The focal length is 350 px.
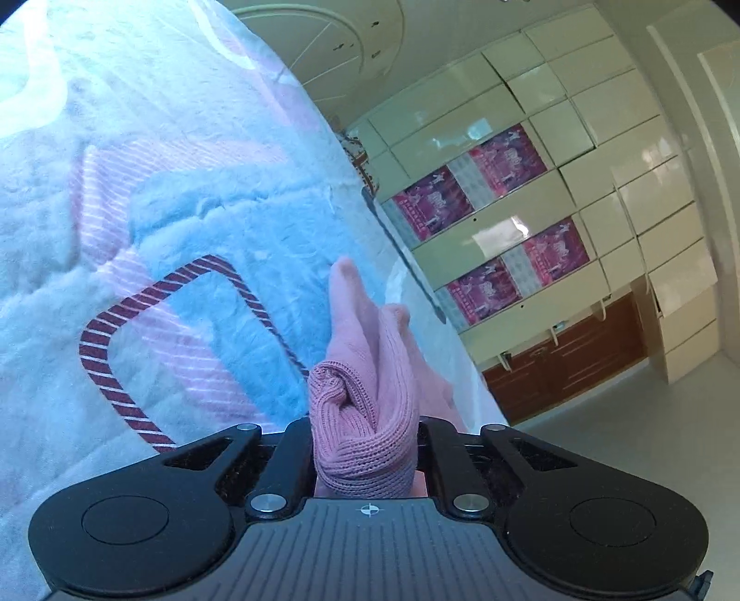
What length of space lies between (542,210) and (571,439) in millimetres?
2287

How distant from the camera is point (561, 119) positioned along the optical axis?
1855 mm

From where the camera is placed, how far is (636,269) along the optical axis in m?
2.175

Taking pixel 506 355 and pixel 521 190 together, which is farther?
pixel 506 355

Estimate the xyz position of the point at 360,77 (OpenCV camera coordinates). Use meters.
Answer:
(-0.055, -1.157, 1.356)

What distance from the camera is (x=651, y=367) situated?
2.841 metres

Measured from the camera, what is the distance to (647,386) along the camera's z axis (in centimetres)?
272.1

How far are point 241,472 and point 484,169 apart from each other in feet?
8.092

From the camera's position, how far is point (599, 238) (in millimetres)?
2157

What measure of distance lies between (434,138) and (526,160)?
65.8 cm

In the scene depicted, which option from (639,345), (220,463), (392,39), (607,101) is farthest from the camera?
(639,345)

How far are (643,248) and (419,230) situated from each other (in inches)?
72.80

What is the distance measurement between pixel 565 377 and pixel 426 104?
2.905m

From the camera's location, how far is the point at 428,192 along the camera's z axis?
89.58 inches

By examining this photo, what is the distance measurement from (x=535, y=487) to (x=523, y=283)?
2634mm

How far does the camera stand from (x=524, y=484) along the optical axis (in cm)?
6.4

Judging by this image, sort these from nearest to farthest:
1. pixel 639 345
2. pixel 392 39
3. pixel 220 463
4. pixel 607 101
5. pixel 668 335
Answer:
pixel 220 463
pixel 392 39
pixel 607 101
pixel 668 335
pixel 639 345

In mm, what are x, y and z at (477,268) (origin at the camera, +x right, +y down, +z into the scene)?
(773, -382, 2446)

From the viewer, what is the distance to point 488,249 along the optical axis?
93.37 inches

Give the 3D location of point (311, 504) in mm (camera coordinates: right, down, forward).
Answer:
(-12, 36, 60)

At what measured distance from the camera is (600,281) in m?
2.294

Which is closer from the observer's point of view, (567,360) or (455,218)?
(455,218)

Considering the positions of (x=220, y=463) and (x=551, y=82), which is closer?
(x=220, y=463)
